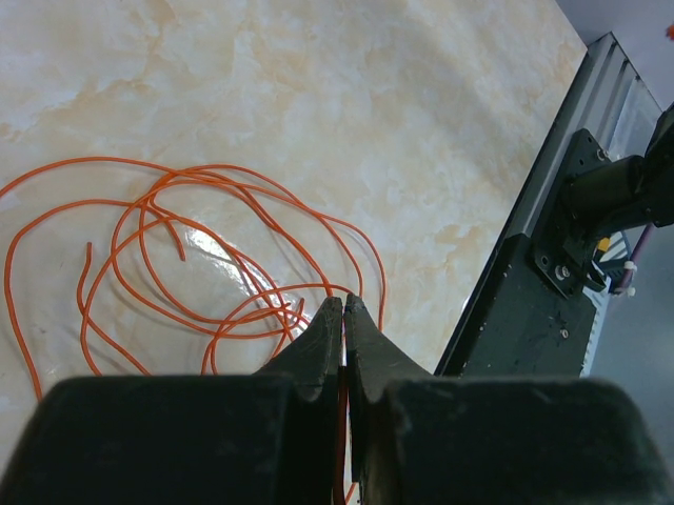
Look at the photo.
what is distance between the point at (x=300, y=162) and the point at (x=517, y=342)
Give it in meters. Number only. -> 0.217
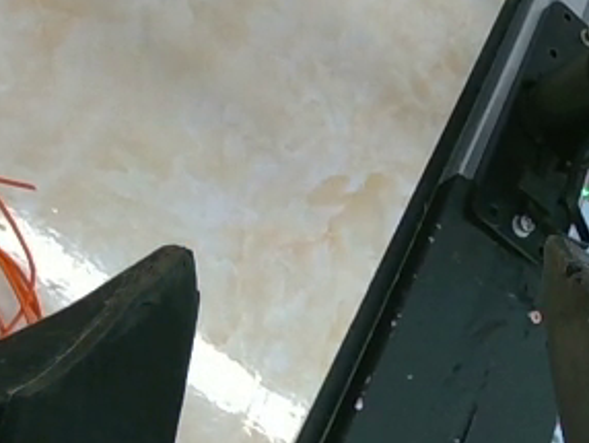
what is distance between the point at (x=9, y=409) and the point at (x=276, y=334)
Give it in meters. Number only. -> 0.304
